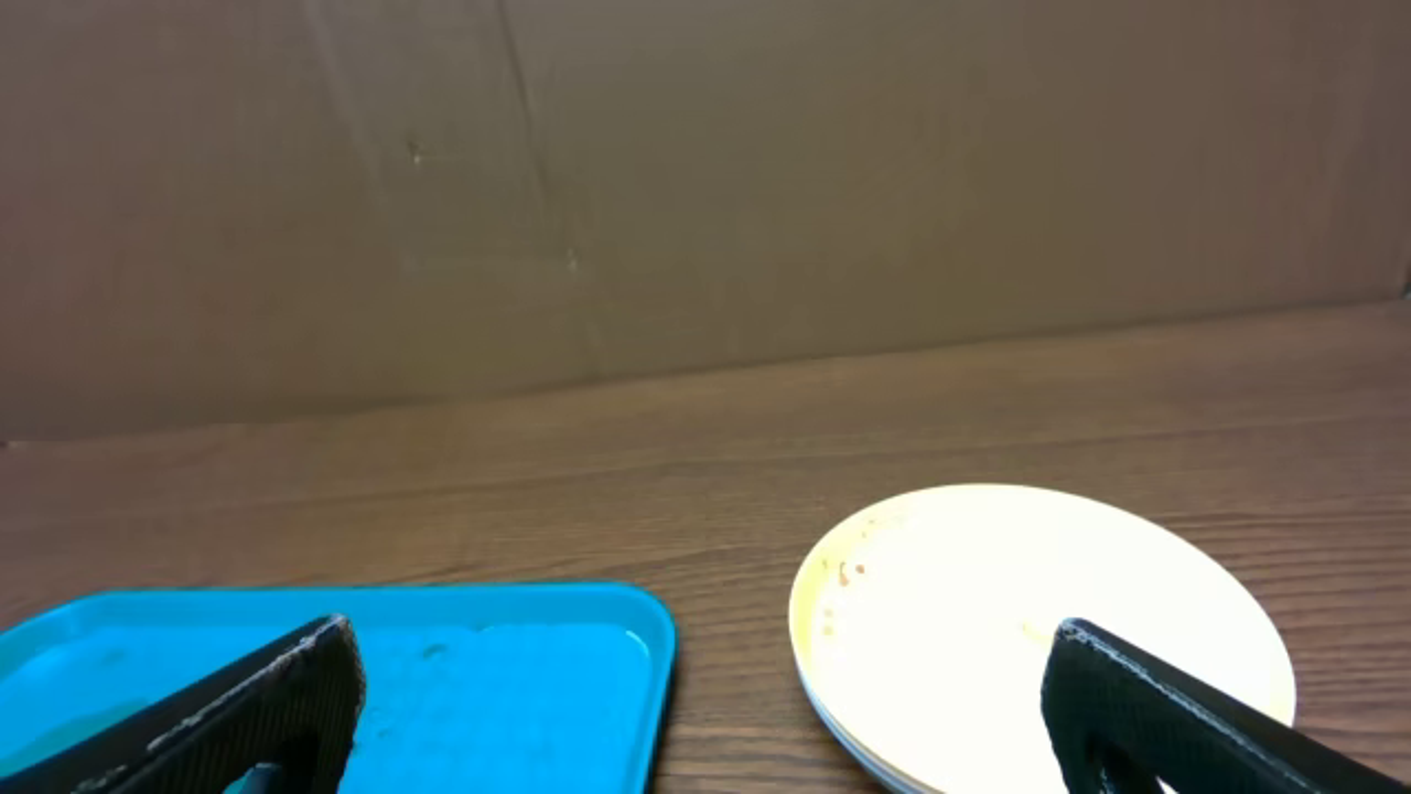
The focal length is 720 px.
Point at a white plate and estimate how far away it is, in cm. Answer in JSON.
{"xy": [942, 581], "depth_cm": 34.2}
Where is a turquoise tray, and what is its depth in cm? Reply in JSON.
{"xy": [516, 669], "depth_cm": 34.8}
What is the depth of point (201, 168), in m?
0.60
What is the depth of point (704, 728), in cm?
30.4
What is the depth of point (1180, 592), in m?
0.29
